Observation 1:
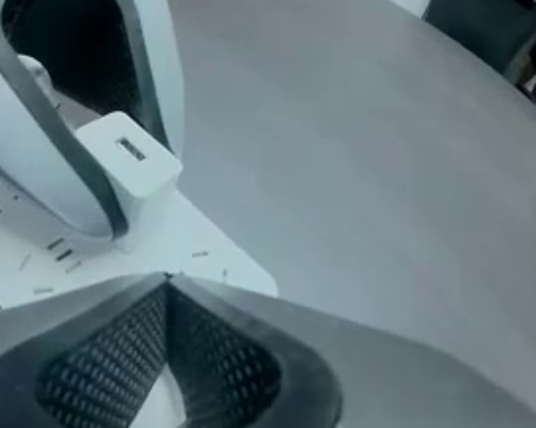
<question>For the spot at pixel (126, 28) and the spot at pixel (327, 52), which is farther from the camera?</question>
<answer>spot at pixel (327, 52)</answer>
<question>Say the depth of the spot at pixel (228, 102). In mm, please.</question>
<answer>193</answer>
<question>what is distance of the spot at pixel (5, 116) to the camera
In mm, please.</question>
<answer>53</answer>
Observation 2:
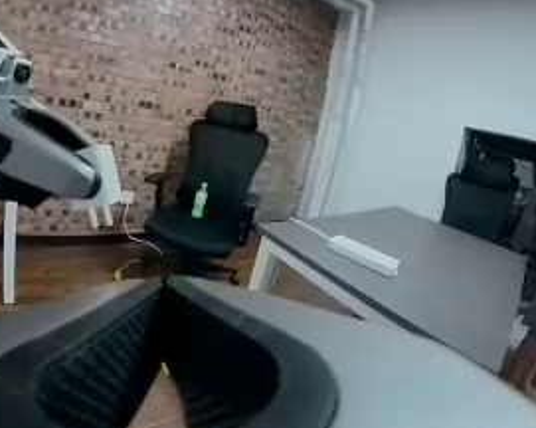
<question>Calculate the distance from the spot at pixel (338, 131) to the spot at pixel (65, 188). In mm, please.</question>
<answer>2584</answer>
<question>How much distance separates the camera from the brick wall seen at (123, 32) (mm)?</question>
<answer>1371</answer>
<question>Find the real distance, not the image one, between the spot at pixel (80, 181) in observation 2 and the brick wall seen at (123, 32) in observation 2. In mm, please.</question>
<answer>1735</answer>
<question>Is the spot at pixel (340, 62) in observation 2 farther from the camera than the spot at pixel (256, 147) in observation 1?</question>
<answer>yep</answer>
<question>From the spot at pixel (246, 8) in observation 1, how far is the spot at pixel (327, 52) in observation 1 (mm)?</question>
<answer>107</answer>
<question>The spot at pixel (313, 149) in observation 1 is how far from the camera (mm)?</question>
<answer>198</answer>
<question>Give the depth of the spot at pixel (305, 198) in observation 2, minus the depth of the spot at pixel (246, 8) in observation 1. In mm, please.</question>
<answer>2818</answer>
